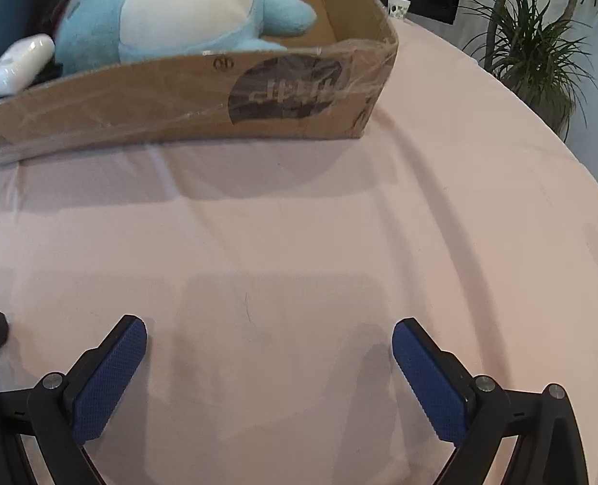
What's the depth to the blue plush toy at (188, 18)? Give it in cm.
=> 13.4 centimetres
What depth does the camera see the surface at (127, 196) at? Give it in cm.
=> 16.3 centimetres
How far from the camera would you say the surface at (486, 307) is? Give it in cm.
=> 14.6 centimetres
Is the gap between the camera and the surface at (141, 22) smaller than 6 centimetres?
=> nope
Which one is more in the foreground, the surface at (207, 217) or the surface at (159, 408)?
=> the surface at (159, 408)
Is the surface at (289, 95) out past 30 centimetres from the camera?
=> nope
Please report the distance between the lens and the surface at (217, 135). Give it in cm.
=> 19.0 centimetres
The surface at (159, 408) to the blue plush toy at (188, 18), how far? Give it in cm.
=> 20.7 centimetres
